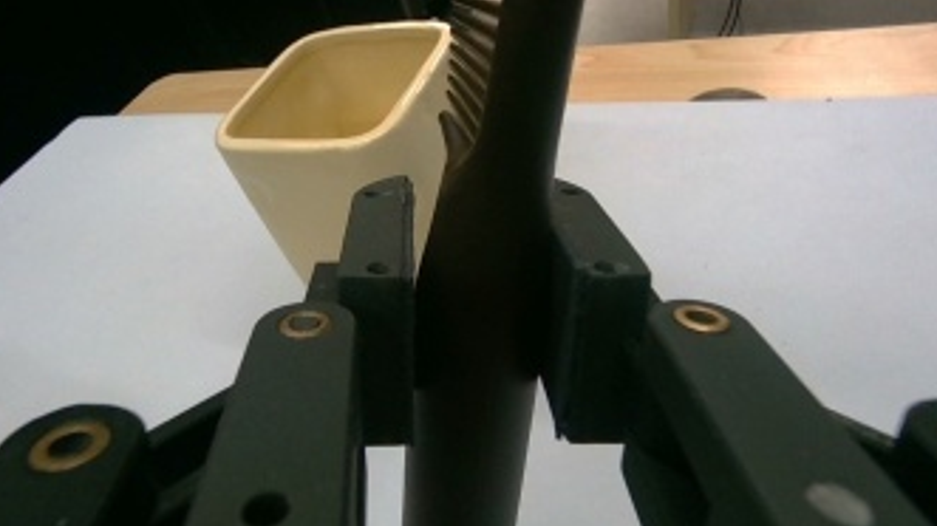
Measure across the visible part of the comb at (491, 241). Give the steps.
Actual size ≈ 1.8 cm
Edges: (427, 235), (551, 248)
Apparent size = √((551 − 427)² + (248 − 235)²) = 125 px
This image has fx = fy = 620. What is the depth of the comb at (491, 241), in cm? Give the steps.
Distance = focal length × actual size / apparent size = 620 × 1.8 / 125 = 8.9 cm
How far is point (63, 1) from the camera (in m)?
1.18
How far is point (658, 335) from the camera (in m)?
0.07
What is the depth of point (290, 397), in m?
0.06
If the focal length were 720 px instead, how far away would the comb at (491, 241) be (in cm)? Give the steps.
Distance = focal length × actual size / apparent size = 720 × 1.8 / 125 = 10.4 cm
